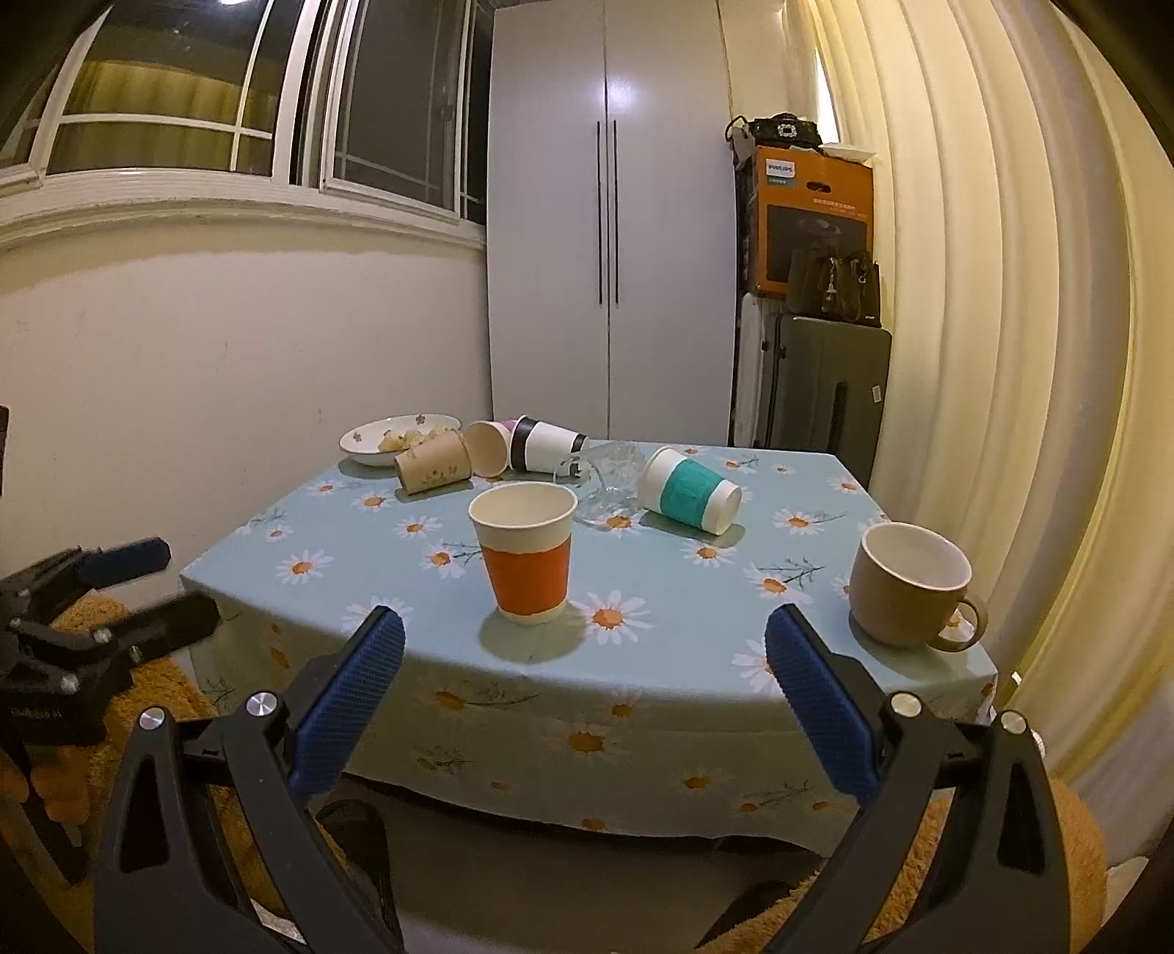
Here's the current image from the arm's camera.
Q: If this photo were rotated 90 degrees counterclockwise, would the dark suitcase seen at (826,390) end up nearer the top or bottom?
(A) top
(B) bottom
A: A
Q: Would panning the wrist camera slightly left bring the brown mug seen at (910,586) nearer the image centre?
(A) yes
(B) no
A: B
Q: If the robot exchanged the positions of the orange paper cup seen at (527,555) and the brown mug seen at (910,586), would the brown mug seen at (910,586) appear on the right or left of the orange paper cup seen at (527,555)?
(A) left
(B) right
A: A
Q: Picture a shutter sliding up over the image from the bottom. Which gets covered first: the white wardrobe seen at (609,256) or the teal-banded cup seen at (689,489)?
(A) the white wardrobe
(B) the teal-banded cup
A: B
